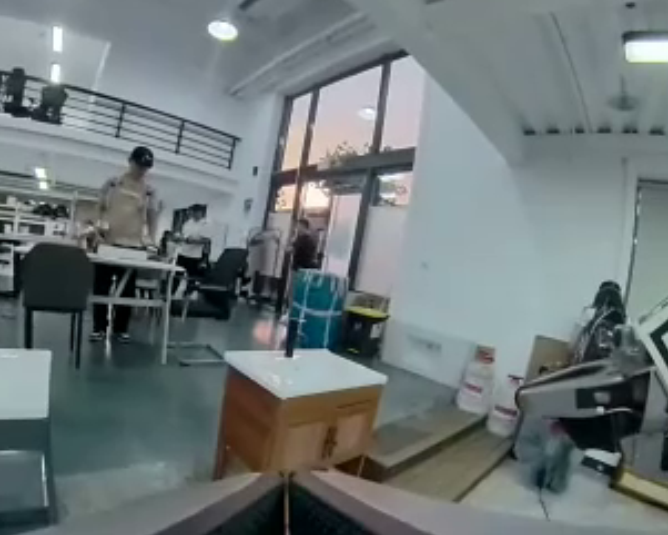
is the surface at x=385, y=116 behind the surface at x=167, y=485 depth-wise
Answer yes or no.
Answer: Yes
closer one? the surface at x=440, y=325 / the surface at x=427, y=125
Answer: The surface at x=440, y=325
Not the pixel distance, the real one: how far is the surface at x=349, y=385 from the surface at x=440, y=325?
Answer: 8.5 feet
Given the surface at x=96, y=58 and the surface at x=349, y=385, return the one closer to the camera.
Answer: The surface at x=349, y=385
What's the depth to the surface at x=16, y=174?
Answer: 14.3 feet
